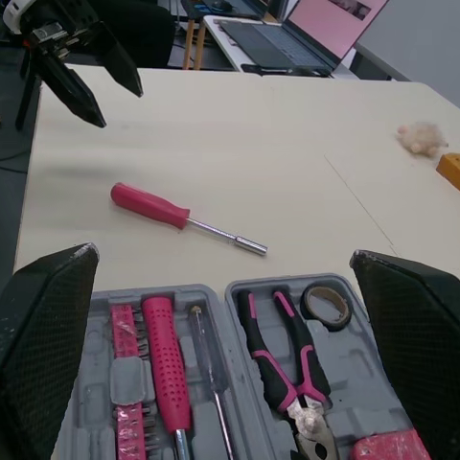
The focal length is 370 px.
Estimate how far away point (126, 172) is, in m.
0.45
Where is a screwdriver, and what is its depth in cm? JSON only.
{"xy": [131, 198], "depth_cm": 38.9}
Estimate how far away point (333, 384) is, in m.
0.27
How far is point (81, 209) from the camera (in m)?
0.40
